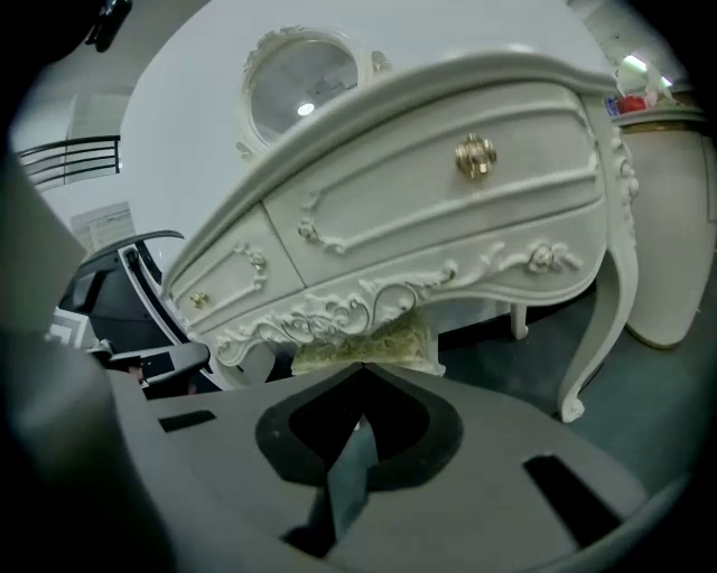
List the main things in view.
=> White carved dressing table, round mirror, gold knobs, dark railing, gripper
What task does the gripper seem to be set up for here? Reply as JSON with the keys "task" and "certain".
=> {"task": "approaching a dressing table, perhaps to open a drawer", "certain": false}
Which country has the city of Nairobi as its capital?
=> Kenya
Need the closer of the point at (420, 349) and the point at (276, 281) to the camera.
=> the point at (276, 281)
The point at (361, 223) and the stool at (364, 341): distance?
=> approximately 0.257 metres
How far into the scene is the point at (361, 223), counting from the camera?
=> approximately 0.153 metres
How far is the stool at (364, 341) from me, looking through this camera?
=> approximately 0.337 metres
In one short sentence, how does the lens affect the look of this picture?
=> The wide fisheye lens bends straight lines and leaves the corners dark.
